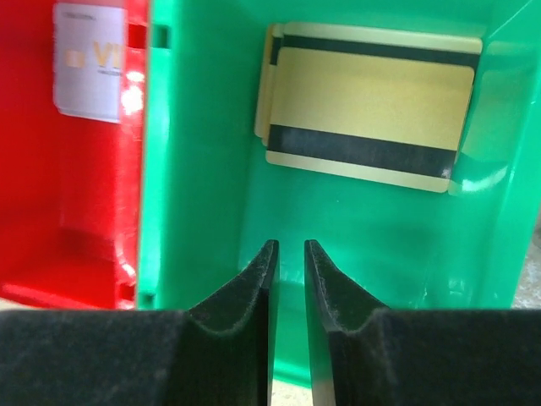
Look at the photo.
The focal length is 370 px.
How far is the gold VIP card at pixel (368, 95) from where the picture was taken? 16.5 cm.
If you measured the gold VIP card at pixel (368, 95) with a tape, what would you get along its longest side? 9.4 cm.
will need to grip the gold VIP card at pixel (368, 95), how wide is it 6.5 cm.
